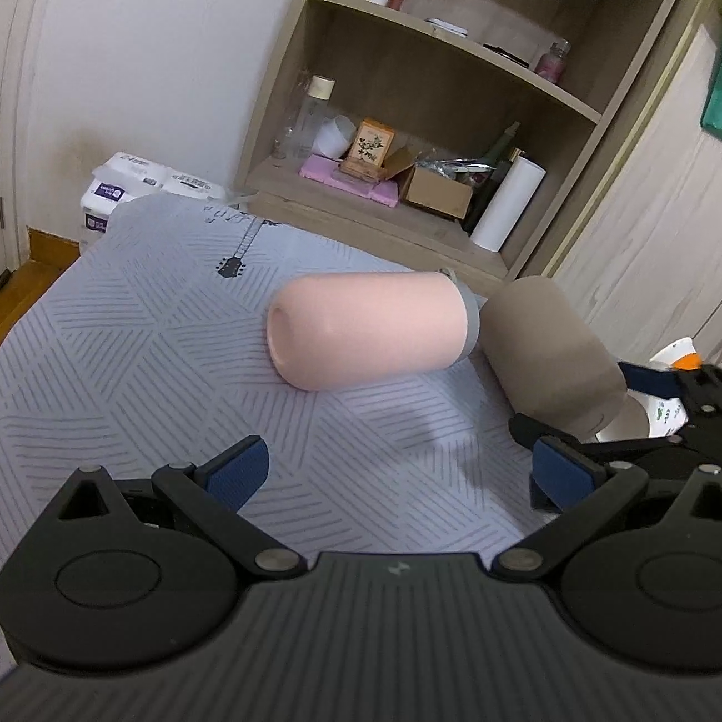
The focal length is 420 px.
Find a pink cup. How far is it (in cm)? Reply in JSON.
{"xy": [369, 328], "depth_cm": 21.0}
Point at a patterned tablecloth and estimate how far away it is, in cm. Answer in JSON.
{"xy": [141, 361], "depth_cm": 19.0}
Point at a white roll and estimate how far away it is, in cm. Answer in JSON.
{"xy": [508, 203], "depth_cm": 68.6}
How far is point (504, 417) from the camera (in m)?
0.28
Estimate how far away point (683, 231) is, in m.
0.56
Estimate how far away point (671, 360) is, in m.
0.35
